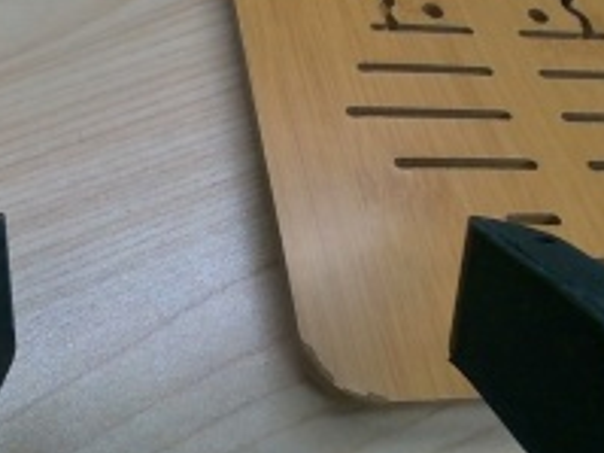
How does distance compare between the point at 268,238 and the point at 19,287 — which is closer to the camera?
the point at 19,287

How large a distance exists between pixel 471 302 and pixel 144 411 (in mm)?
62

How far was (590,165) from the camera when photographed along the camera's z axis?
7.19 inches

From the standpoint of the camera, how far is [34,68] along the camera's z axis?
0.513ft

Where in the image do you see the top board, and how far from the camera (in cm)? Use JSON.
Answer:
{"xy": [526, 132], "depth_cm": 18.0}

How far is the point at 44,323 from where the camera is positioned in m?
0.123

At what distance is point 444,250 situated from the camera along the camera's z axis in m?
0.153

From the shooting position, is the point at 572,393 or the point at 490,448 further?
the point at 490,448

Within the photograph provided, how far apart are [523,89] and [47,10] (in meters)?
0.129

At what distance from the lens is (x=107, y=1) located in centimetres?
17.6

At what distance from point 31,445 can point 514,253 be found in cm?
8.5

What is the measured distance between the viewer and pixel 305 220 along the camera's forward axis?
14.7 cm

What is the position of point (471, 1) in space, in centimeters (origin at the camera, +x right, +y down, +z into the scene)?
(4.8, -6.6, 20.6)

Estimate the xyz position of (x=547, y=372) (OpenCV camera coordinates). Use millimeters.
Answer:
(28, 17, 83)

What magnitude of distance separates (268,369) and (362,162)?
0.056m

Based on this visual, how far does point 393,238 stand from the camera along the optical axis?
0.152 m

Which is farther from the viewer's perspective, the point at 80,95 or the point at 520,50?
the point at 520,50

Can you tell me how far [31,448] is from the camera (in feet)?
0.364
